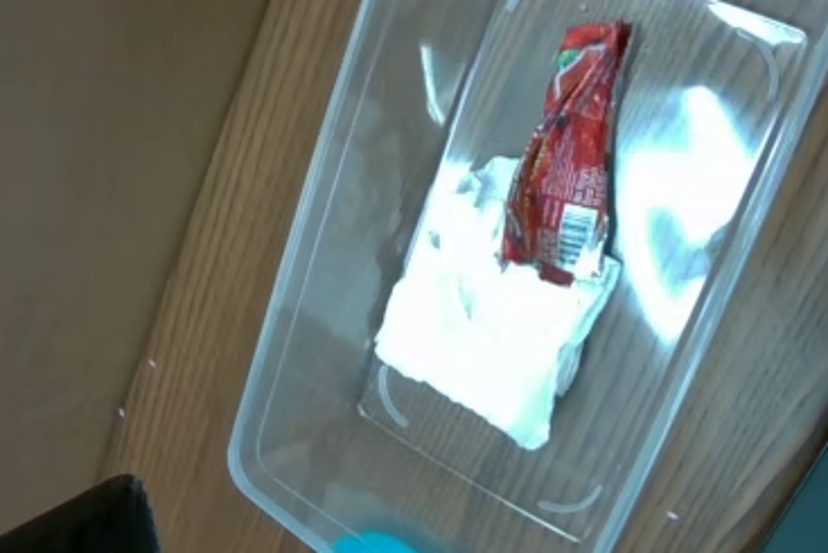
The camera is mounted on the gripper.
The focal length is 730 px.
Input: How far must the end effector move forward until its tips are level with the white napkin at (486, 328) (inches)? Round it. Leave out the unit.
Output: 11
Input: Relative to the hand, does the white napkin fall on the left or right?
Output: left
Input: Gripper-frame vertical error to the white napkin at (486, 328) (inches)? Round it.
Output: down: 5
